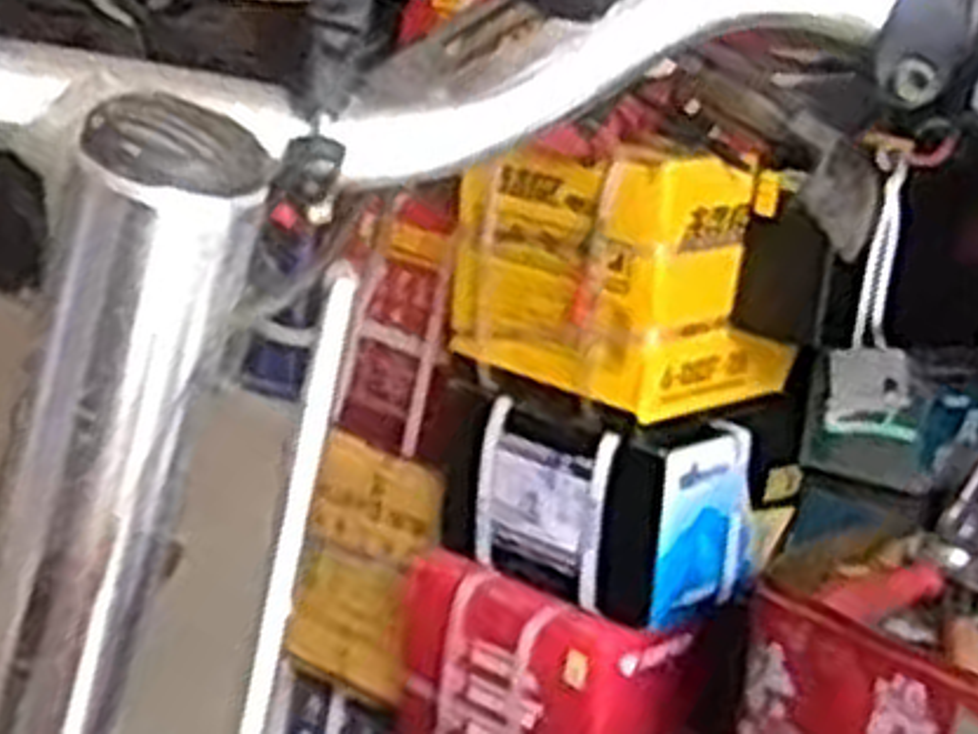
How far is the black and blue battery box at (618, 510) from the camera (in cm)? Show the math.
Edges: (444, 510), (752, 510)
Actual size ≈ 22.8 cm
Size in pixels = 752 - 444 = 308 px
Focal length ≈ 1740 px
Depth = focal length · actual size / size in pixels = 1740 · 22.8 / 308 = 128.8 cm
